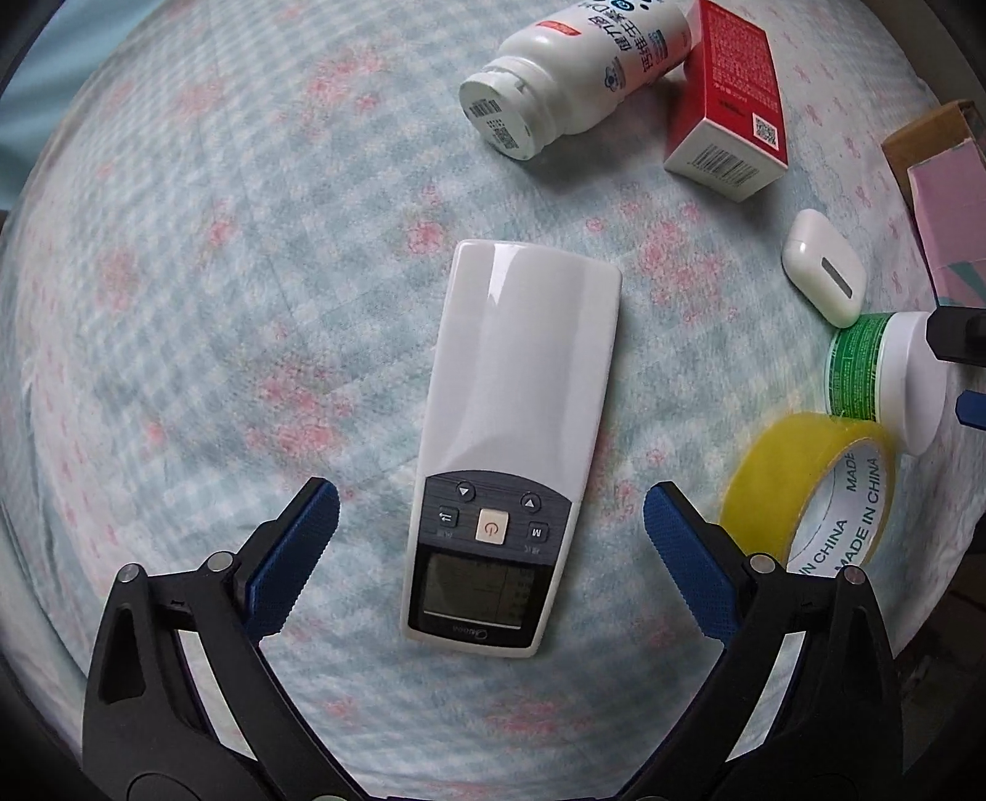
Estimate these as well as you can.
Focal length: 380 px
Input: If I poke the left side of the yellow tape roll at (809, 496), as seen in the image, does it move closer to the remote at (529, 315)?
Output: no
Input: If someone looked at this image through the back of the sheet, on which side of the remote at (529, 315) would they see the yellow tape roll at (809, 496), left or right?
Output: left
